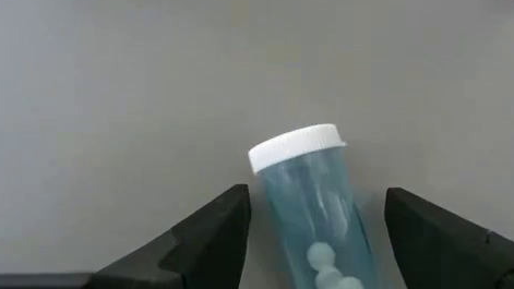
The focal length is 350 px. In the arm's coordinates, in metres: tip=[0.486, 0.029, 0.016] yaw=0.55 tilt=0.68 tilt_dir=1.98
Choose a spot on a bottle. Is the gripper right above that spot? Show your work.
Bottle: at (297, 161)
Spot straight below the gripper: (319, 201)
Gap right in the picture ≈ -0.009 m
Gap up in the picture ≈ 0.008 m
Picture right, in the arm's axes = (cos(yaw), sin(yaw)) = (cos(0.55), sin(0.55)) = (0.853, 0.523)
Picture up, in the arm's axes = (-sin(yaw), cos(yaw)) = (-0.523, 0.853)
Move = gap right * picture right + gap up * picture up = -0.009 * (0.853, 0.523) + 0.008 * (-0.523, 0.853) = (-0.012, 0.002) m
Target = tip + move = (0.486, 0.029) + (-0.012, 0.002) = (0.474, 0.031) m
Length of the move = sqrt((-0.012)^2 + 0.002^2) = 0.012 m
Lined up (within 0.02 m)? 0.012 < 0.02, so yes
